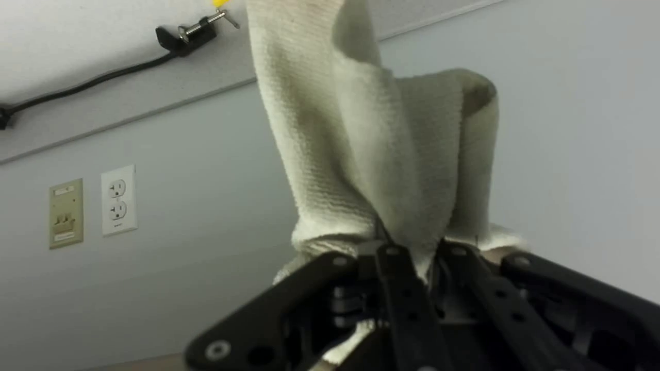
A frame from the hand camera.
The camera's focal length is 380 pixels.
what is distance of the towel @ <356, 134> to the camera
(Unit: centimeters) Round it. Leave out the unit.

14

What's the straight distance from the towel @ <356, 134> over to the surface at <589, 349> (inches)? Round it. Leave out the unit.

4

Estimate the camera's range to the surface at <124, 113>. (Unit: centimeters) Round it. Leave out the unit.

68

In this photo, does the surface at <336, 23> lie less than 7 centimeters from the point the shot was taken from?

No

